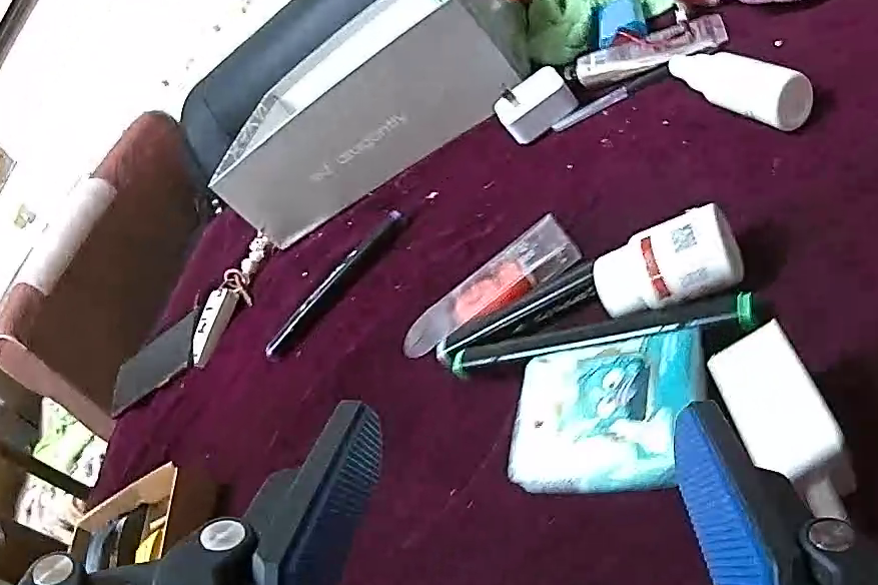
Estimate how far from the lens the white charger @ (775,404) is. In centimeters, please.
~15.7cm
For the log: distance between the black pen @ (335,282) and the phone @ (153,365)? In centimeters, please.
~30.3cm
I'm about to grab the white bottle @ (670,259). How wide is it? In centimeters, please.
~3.1cm
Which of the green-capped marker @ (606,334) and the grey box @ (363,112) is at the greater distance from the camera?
the grey box
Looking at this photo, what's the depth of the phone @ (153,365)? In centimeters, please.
~56.1cm
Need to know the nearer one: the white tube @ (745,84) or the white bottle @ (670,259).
the white bottle
